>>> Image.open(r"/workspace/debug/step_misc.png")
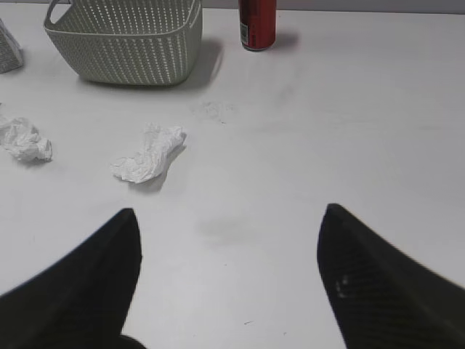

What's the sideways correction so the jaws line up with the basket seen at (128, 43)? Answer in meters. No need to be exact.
left 0.12 m
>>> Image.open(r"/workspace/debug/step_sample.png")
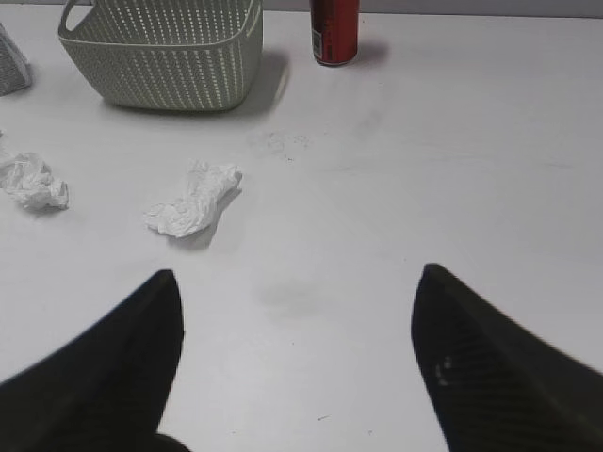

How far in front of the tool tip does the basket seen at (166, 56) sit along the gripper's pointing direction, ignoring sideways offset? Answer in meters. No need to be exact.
about 0.37 m
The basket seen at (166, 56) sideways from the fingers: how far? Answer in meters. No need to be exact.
left 0.12 m
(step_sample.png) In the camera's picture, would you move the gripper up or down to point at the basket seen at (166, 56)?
up
